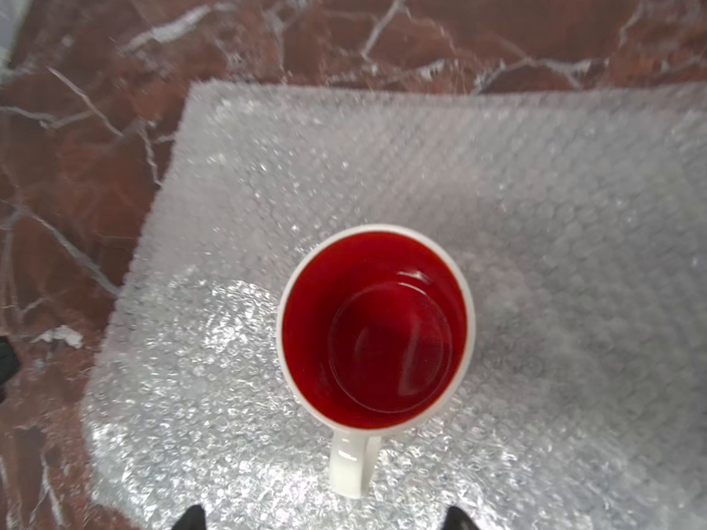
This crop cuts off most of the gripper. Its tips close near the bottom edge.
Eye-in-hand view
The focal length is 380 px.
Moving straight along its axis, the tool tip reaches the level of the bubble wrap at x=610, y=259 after 0.140 m.
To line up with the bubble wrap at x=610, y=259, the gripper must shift right.
